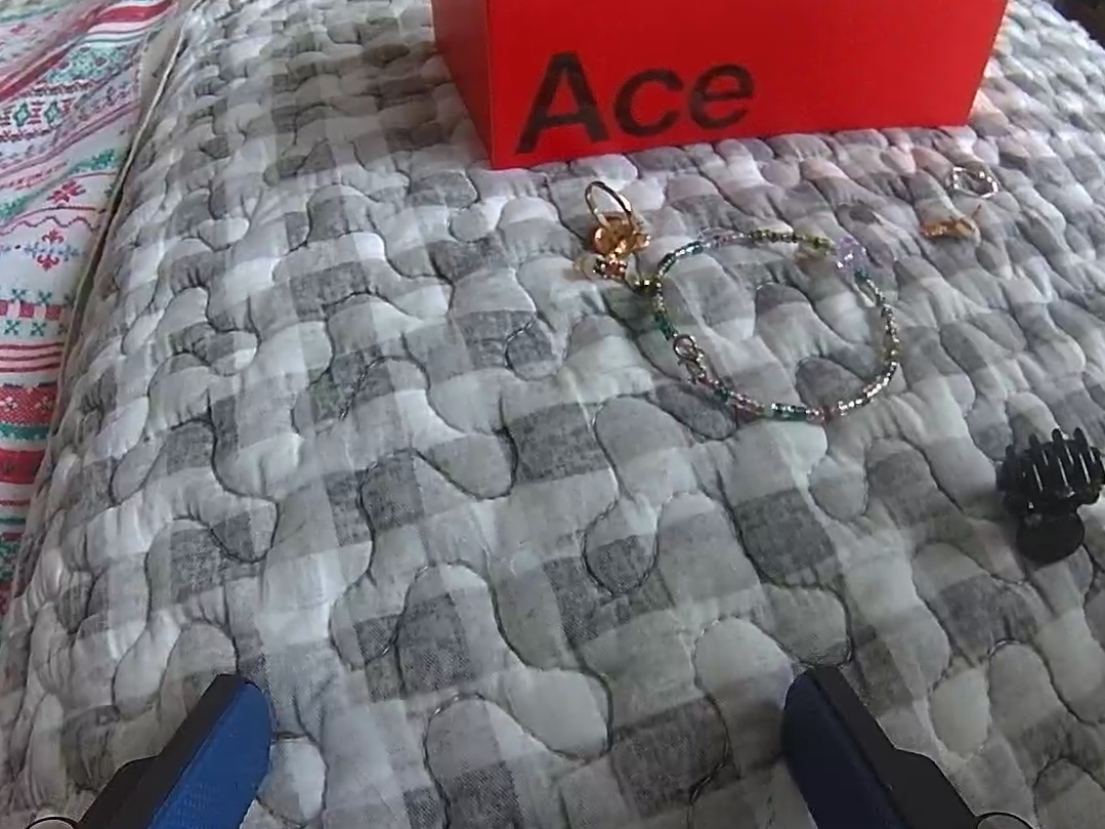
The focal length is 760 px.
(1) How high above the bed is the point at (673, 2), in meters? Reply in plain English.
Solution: Its height is 0.048 m.
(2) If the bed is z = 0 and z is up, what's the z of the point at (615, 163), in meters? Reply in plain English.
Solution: Its height is 0.000 m.
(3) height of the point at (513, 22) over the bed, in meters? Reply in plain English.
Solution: Its height is 0.046 m.
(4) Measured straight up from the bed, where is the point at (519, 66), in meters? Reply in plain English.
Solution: Its height is 0.032 m.
